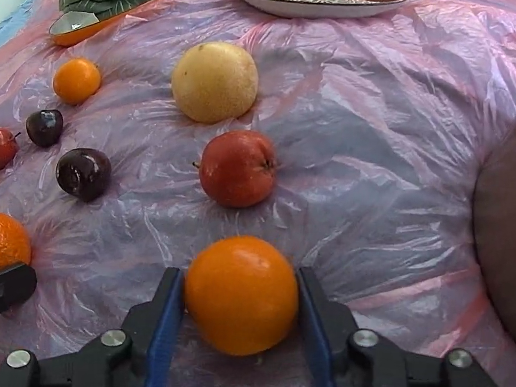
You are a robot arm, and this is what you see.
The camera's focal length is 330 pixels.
**Question:** To grasp the smoother orange at 241,294, what opening width is needed? (Unit: millimeters) No need to be exact. Just the number.
**Answer:** 37

